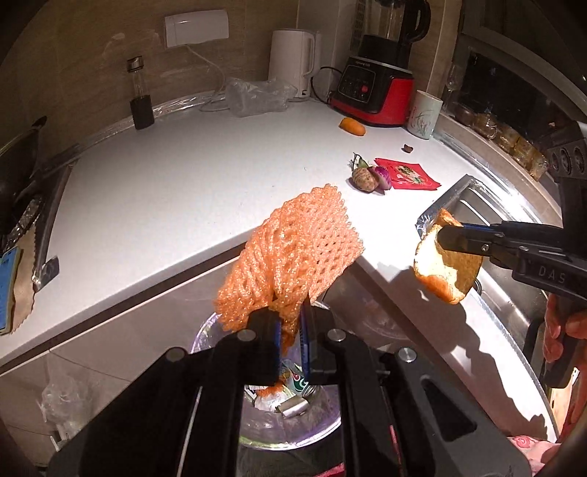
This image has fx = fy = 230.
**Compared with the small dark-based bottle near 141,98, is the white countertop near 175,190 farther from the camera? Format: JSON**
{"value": false}

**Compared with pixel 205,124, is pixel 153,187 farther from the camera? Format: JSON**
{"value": false}

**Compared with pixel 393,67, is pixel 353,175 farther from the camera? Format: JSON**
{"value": false}

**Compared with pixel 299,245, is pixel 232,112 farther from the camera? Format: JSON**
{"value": true}

